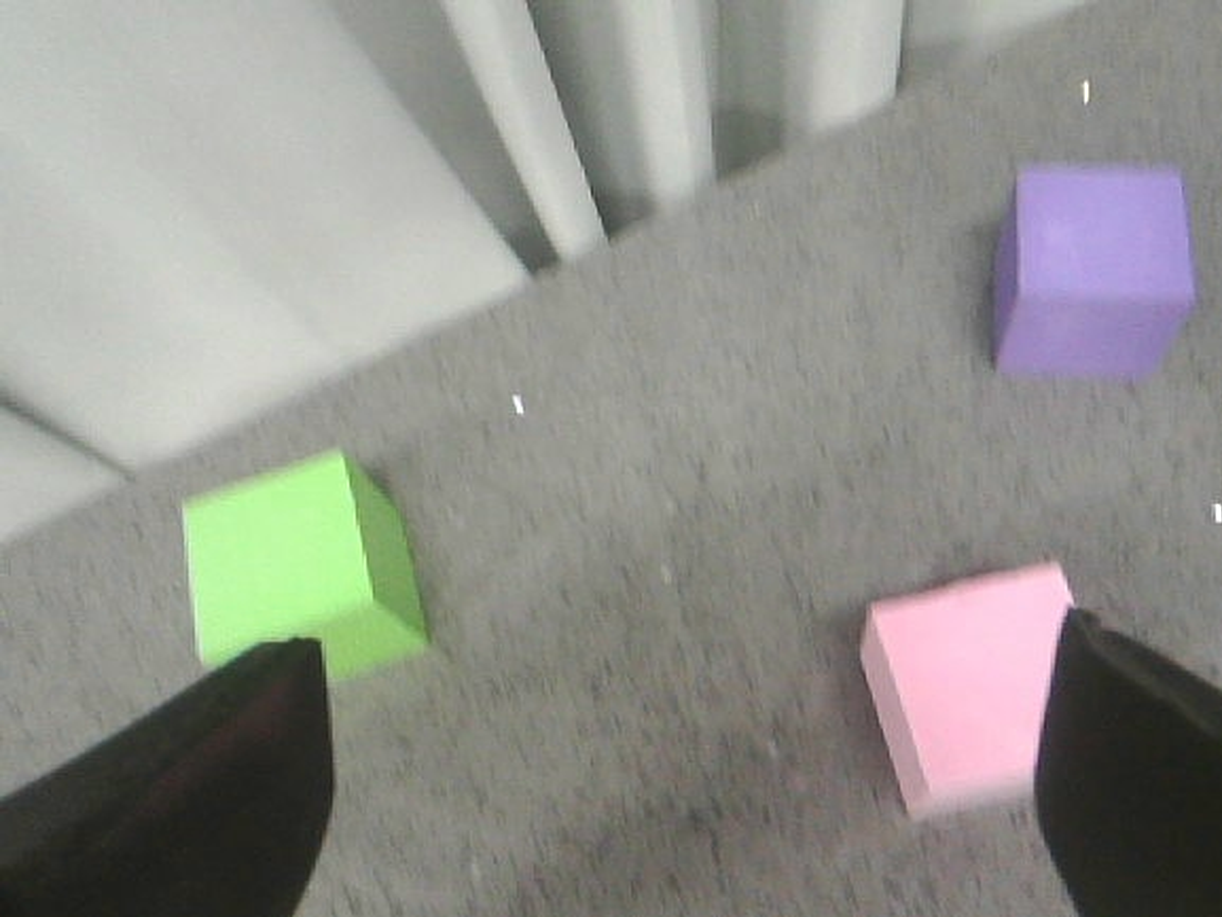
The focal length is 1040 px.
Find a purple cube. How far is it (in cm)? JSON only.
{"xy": [1093, 280], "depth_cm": 37.3}
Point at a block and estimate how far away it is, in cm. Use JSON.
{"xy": [299, 551], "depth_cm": 35.9}
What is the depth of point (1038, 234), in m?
0.383
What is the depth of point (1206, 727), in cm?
7.7
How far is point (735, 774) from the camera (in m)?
0.370
